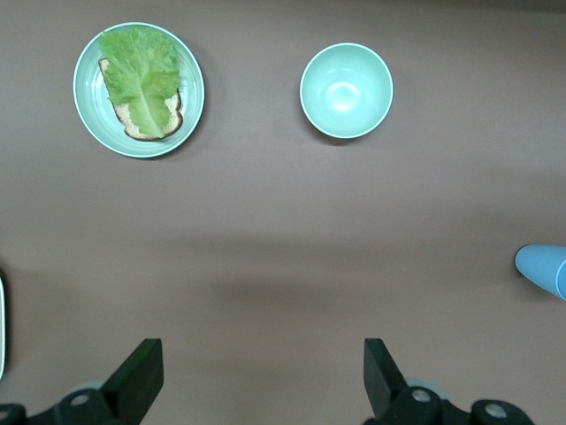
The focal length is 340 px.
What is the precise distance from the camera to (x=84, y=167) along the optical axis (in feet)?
1.83

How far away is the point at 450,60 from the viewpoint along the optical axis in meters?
0.54

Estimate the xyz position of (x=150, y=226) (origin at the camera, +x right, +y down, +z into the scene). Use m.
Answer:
(-0.225, 0.016, 0.571)

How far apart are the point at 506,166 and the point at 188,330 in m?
0.60

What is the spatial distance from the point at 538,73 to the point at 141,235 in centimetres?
69.8

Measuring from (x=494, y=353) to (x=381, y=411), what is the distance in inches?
24.57

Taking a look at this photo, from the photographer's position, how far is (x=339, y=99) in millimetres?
541

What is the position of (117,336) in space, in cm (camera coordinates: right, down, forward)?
(-29.5, 20.9, 59.6)

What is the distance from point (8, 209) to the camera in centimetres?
56.5

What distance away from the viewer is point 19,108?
54.4 cm

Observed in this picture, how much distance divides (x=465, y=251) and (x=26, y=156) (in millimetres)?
747

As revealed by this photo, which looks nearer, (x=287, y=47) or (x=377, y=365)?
(x=377, y=365)

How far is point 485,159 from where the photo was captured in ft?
1.85

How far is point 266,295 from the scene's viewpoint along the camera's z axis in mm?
588

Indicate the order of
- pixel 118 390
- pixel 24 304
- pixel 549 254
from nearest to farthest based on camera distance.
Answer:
pixel 118 390, pixel 549 254, pixel 24 304

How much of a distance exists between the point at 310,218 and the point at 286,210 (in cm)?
4.2

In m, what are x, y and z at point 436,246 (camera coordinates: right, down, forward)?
(0.256, 0.051, 0.581)

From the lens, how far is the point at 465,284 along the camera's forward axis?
0.59m

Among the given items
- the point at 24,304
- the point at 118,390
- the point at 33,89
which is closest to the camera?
the point at 118,390

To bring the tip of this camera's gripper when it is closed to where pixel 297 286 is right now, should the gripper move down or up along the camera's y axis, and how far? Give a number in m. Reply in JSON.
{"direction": "down", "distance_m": 0.057}

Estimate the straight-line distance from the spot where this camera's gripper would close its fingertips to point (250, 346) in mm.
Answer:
469

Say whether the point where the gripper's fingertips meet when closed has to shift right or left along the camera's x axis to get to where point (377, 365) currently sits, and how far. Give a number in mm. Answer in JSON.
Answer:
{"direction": "right", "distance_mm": 44}

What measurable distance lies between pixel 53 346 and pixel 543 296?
864 millimetres

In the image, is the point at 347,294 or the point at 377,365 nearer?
the point at 377,365

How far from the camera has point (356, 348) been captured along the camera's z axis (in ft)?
1.98

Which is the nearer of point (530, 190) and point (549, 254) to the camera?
point (549, 254)

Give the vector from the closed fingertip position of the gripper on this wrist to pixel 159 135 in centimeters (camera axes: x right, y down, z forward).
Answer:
(-17.1, -17.9, 32.8)
